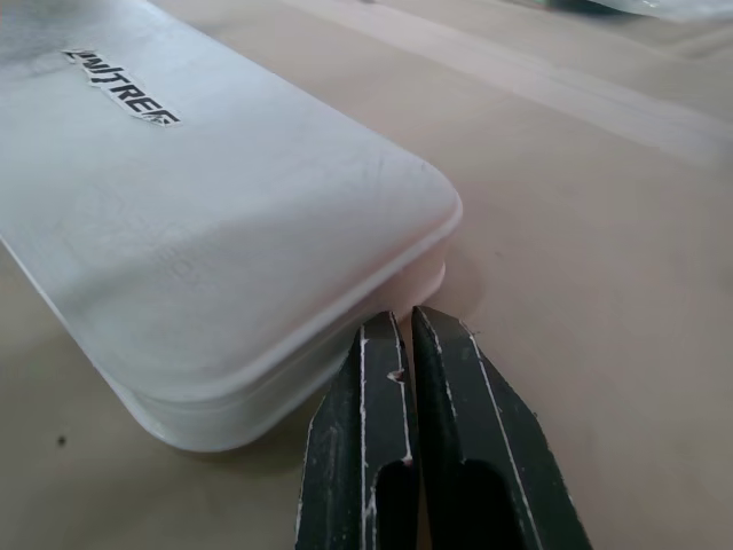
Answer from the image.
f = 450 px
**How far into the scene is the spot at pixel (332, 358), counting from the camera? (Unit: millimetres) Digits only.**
91

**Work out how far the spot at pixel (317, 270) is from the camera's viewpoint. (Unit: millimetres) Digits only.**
87

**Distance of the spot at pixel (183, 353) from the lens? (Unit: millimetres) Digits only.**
74

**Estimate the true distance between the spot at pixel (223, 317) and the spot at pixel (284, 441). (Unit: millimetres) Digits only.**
30

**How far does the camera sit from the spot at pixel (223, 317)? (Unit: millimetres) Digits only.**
79

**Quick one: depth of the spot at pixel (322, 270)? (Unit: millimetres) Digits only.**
87

